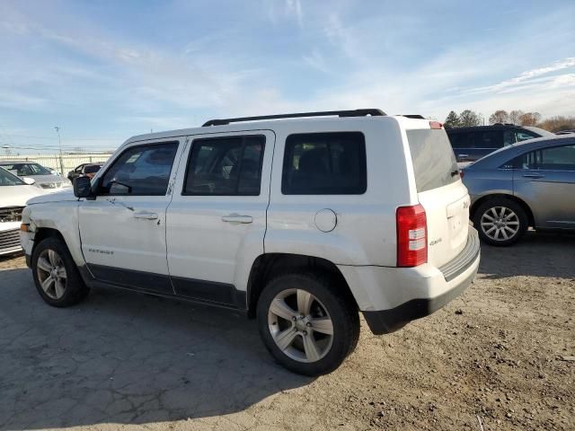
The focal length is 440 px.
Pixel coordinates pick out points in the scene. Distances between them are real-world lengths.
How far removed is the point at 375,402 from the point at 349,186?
1.47 m

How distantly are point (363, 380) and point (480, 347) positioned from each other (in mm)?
1106

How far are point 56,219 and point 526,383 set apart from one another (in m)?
4.59

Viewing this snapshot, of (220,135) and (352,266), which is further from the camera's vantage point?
(220,135)

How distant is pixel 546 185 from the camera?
6355 mm

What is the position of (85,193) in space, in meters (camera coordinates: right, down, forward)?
(-2.00, -0.22, 4.41)

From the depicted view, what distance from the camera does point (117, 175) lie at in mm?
4414

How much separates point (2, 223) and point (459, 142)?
33.9ft

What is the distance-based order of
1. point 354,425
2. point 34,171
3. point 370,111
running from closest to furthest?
1. point 354,425
2. point 370,111
3. point 34,171

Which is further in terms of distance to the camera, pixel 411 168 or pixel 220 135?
pixel 220 135

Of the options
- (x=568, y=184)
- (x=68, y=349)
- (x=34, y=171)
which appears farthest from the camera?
(x=34, y=171)

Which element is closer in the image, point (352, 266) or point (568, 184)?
point (352, 266)

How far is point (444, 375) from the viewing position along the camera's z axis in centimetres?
326

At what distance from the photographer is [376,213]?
2885 mm

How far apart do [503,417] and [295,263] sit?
5.50ft

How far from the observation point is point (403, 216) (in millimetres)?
2824

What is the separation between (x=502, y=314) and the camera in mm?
4285

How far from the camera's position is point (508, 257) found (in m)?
6.23

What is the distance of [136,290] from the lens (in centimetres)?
426

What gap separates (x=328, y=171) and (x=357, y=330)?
3.83ft

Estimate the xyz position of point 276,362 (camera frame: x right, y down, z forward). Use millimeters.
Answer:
(-90, 1177, 3562)

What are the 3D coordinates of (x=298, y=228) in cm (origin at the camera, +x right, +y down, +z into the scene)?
(8, 9, 316)

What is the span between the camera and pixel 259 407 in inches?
118
